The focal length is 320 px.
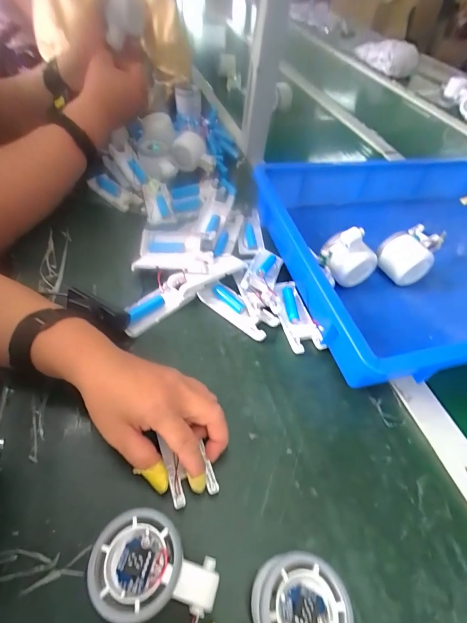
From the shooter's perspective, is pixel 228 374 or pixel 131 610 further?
pixel 228 374

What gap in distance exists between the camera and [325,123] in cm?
79.9

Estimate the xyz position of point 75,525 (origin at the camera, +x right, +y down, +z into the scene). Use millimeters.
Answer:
(-129, 174, 261)

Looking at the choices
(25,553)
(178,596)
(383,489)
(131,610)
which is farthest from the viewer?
(383,489)

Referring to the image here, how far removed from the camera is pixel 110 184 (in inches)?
21.19

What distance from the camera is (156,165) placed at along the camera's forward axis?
55.2 centimetres

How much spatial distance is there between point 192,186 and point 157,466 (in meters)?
0.47

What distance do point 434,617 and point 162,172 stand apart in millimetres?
627

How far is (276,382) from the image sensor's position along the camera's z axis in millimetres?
354

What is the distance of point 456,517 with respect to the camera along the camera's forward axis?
0.29m

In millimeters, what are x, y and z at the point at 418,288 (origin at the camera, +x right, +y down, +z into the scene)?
(255, -31, 442)

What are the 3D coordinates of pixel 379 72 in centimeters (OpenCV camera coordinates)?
(53.8, -87.8, 117.4)

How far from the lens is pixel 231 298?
41.2 centimetres

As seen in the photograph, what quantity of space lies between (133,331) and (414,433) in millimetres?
321

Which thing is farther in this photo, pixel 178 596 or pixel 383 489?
pixel 383 489

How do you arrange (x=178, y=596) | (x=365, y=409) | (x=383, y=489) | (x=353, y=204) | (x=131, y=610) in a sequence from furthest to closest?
(x=353, y=204) → (x=365, y=409) → (x=383, y=489) → (x=178, y=596) → (x=131, y=610)

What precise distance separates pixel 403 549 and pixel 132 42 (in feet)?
2.66

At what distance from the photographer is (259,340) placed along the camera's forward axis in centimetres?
38.1

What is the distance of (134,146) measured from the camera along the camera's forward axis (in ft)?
1.87

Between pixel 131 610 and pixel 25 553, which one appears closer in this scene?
pixel 131 610

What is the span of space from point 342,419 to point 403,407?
7.3cm

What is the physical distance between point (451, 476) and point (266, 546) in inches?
7.56

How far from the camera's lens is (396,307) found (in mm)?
429
